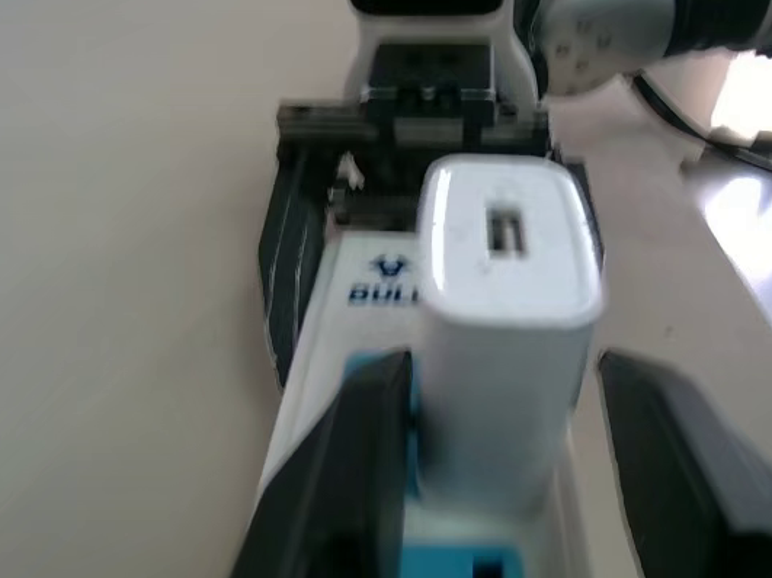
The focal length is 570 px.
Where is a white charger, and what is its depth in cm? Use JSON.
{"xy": [512, 294], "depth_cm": 7.4}
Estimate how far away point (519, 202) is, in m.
0.090
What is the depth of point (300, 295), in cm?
14.8
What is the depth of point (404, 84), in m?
0.161
